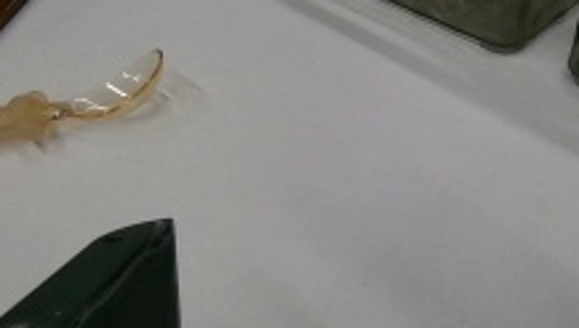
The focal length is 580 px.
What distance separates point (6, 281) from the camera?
0.601 feet

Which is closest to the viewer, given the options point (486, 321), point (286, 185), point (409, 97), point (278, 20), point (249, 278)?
point (486, 321)

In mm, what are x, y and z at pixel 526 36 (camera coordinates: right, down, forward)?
(93, -50, 222)

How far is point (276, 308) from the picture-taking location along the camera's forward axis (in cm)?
16.0

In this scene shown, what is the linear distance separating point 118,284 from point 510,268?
0.118 m

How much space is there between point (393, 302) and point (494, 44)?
123mm

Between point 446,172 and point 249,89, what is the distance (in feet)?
0.288

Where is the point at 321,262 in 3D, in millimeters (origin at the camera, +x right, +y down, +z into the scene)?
(10, 29, 168)

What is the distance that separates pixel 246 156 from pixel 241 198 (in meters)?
0.020

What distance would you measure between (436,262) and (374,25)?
0.125 metres

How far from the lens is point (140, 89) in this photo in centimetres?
23.5

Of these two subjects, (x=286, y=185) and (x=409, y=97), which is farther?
(x=409, y=97)

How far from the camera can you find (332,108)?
0.217m

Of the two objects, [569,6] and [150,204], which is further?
[569,6]

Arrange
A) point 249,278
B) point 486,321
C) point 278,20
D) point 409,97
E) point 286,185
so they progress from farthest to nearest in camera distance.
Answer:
point 278,20 → point 409,97 → point 286,185 → point 249,278 → point 486,321

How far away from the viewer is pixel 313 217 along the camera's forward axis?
18.1 cm

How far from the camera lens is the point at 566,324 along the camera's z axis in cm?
14.1

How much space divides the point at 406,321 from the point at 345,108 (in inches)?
3.59

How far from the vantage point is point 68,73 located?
261mm

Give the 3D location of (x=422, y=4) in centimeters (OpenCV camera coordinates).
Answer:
(5.6, -6.7, 24.3)

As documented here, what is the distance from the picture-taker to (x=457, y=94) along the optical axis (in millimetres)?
211

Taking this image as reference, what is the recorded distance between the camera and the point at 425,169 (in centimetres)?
18.8

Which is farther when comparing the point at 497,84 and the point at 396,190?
the point at 497,84
